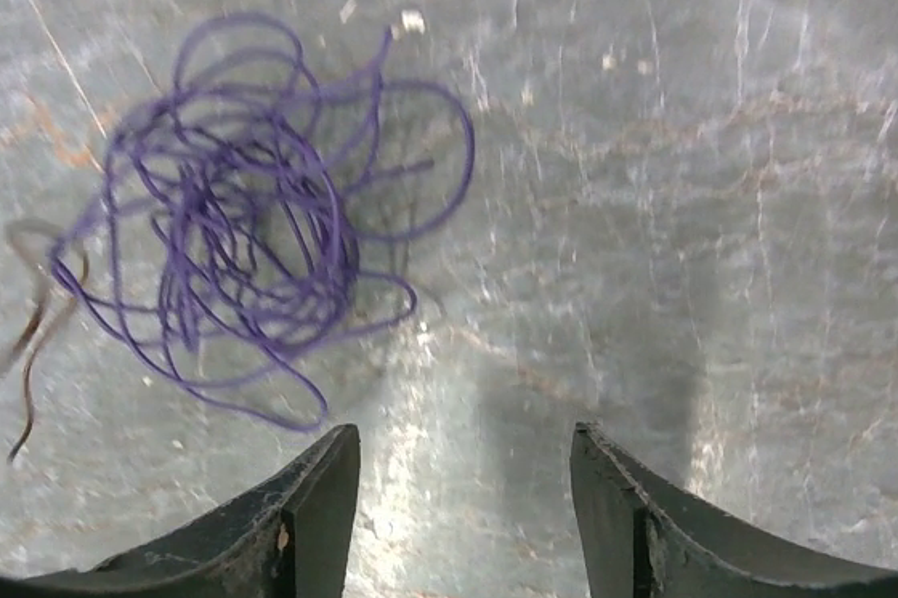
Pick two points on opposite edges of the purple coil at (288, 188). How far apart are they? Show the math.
True size ≈ 13.3 cm
Opposite edges: (148, 366), (382, 70)
Size in pixels = √((382 - 148)² + (366 - 70)²) = 377 px
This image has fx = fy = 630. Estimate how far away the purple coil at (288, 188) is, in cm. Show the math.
Depth = focal length · true size / size in pixels = 630 · 13.3 / 377 = 22.2 cm
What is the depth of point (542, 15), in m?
0.190
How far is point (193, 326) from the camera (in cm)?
22.2
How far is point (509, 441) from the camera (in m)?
0.198
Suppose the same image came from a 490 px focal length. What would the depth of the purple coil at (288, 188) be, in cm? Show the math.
Depth = focal length · true size / size in pixels = 490 · 13.3 / 377 = 17.3 cm
